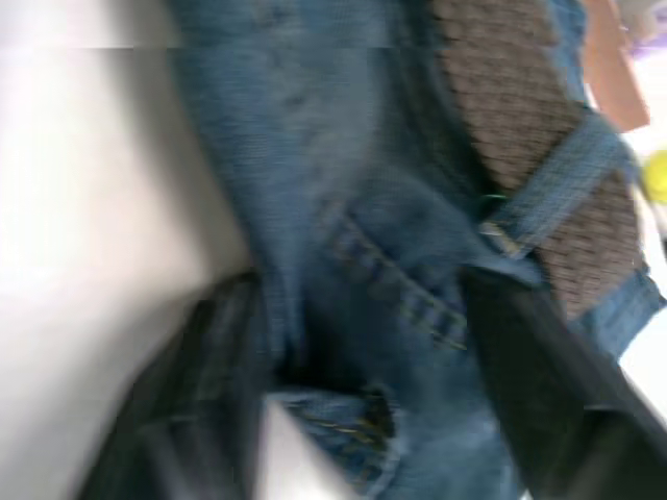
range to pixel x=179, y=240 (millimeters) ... 85
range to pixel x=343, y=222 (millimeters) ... 108
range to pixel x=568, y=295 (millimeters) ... 136
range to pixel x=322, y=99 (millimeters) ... 104
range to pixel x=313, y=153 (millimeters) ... 101
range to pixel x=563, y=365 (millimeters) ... 63
